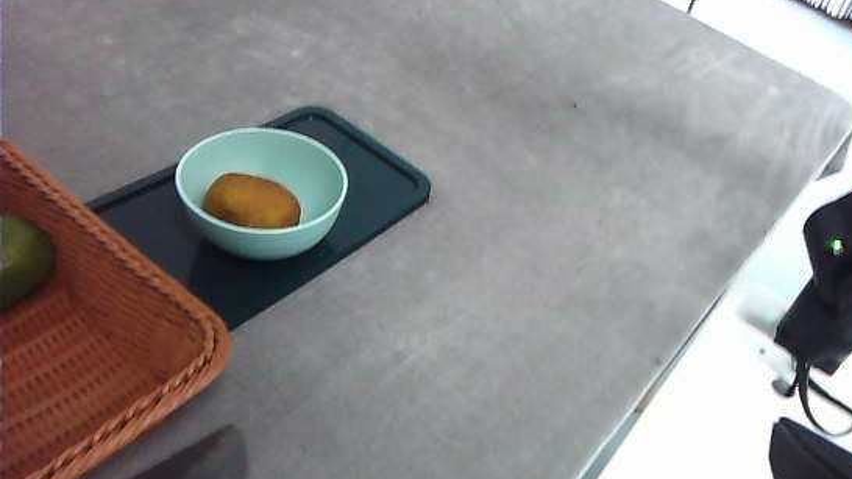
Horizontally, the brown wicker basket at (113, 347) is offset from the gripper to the left.
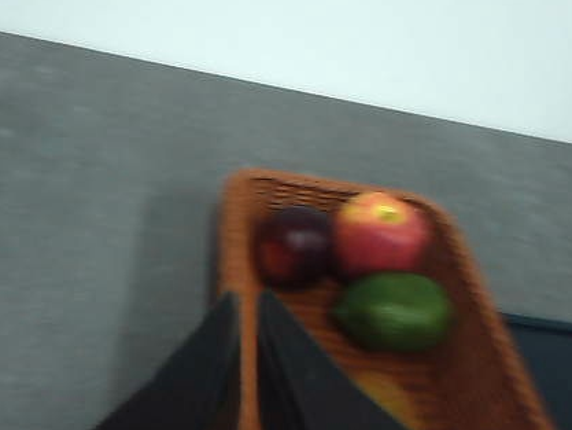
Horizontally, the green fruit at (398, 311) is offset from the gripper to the right.
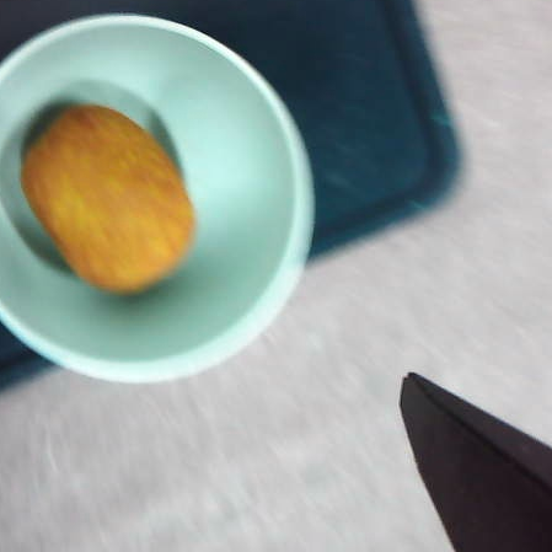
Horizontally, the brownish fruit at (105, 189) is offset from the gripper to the left.
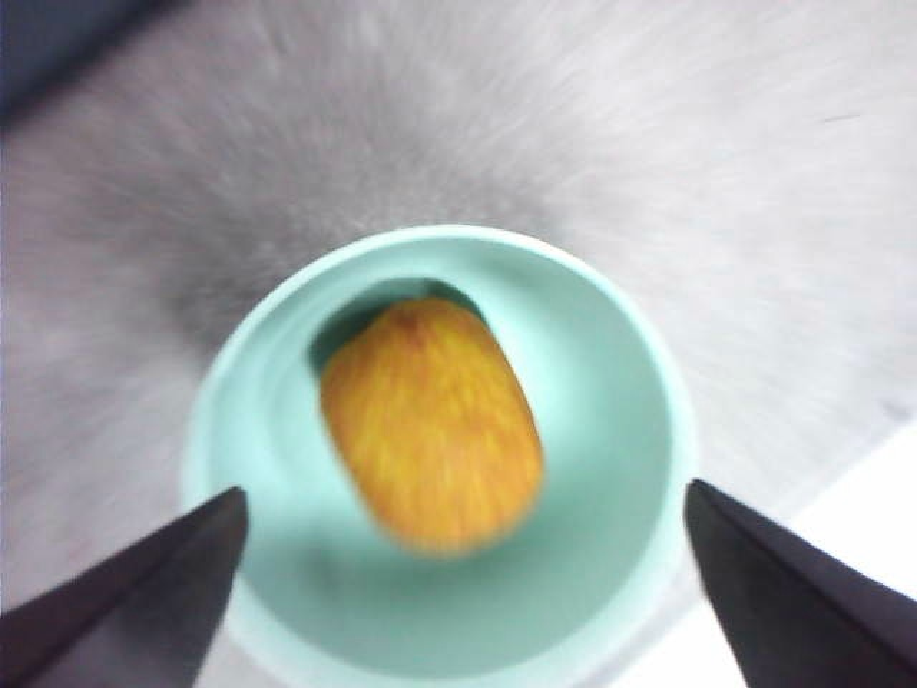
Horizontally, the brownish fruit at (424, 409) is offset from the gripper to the left.
